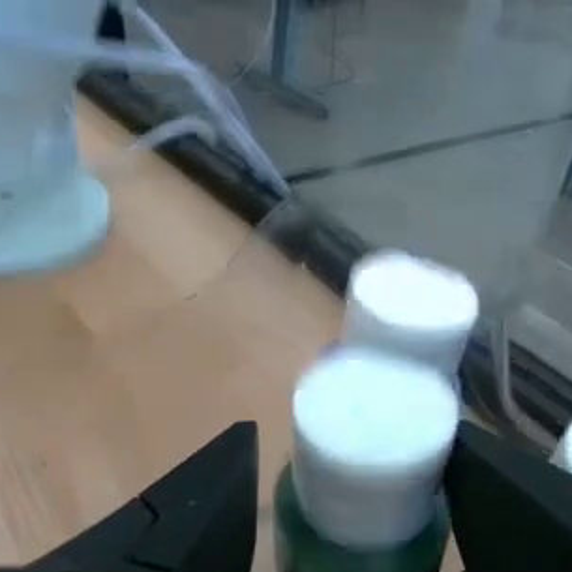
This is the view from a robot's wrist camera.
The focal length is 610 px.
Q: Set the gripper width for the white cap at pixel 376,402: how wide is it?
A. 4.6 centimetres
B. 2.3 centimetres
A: B
